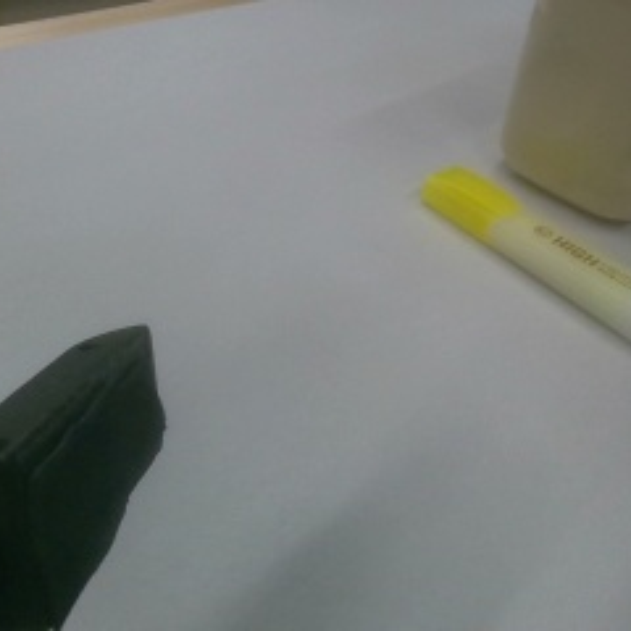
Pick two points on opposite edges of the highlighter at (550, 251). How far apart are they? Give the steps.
Real span: about 2.3 cm
Endpoints: (534, 278), (564, 231)
Span in the image = sqrt((564 - 534)^2 + (278 - 231)^2) = 56 px
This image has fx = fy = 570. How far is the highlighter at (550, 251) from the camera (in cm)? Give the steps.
Depth = focal length * real span / span in the image = 570 * 2.3 / 56 = 23.4 cm
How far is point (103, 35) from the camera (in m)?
0.366
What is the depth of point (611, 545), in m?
0.155
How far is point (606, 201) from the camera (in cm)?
24.7
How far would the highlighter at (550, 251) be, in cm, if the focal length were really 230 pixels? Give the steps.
Depth = focal length * real span / span in the image = 230 * 2.3 / 56 = 9.4 cm
